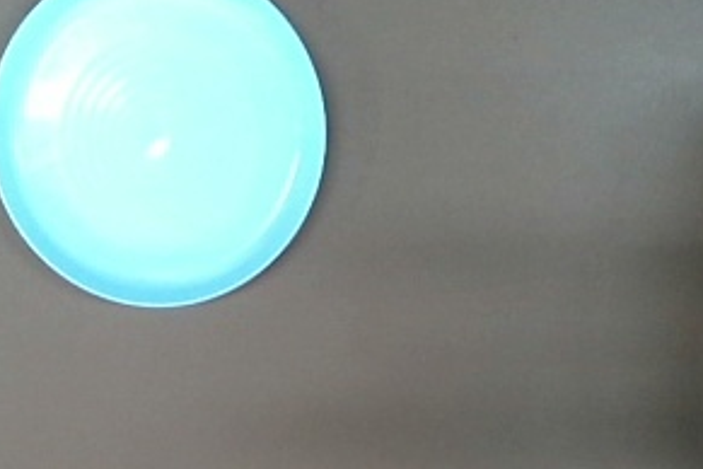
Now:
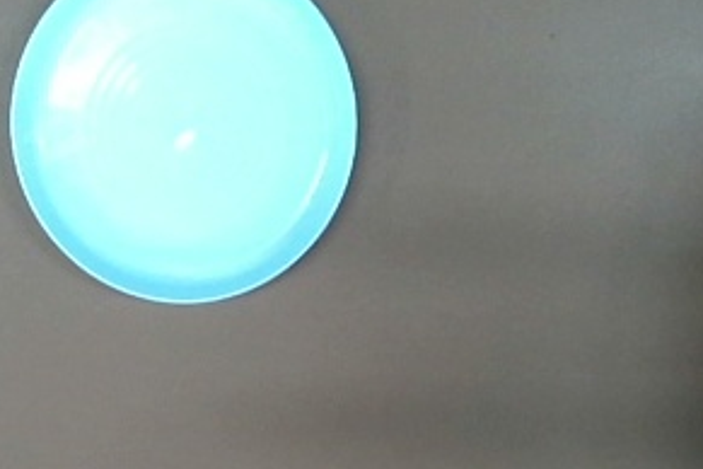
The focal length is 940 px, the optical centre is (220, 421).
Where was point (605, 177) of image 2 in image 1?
[573, 174]
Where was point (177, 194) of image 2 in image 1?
[154, 201]
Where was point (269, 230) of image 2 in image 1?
[244, 234]
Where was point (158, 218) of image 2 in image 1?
[135, 225]
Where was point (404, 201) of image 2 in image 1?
[377, 203]
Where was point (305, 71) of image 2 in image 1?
[275, 77]
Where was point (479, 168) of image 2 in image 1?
[449, 168]
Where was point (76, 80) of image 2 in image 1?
[51, 92]
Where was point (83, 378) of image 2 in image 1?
[67, 383]
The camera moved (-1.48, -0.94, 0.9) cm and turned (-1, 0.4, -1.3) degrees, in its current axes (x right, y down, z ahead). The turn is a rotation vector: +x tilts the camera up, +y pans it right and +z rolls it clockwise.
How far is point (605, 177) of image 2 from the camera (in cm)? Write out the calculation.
Same point in image 1: (573, 174)
Lens distortion: small
With the camera's turn undone = (573, 174) rotated by (1, -0.4, 1.3) degrees = (573, 165)
Parallax in x = 573 - 605 = -32 px
Pixels from centre = 573 - 220 = 353 px
Depth = (focal length · move right - pixels from centre · move ahead) / parallax = (940 · (-1.48) - 353 · 0.9) / (-32) = (-1391.2 - 317.7) / (-32) = -1708.9 / (-32) = 53.4 cm
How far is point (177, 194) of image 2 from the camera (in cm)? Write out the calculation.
Same point in image 1: (154, 201)
Lens distortion: small
With the camera's turn undone = (154, 201) rotated by (1, -0.4, 1.3) degrees = (152, 182)
Parallax in x = 152 - 177 = -25 px
Pixels from centre = 152 - 220 = -68 px
Depth = (focal length · move right - pixels from centre · move ahead) / parallax = (940 · (-1.48) - (-68) · 0.9) / (-25) = (-1391.2 - (-61.2)) / (-25) = -1330 / (-25) = 53.2 cm
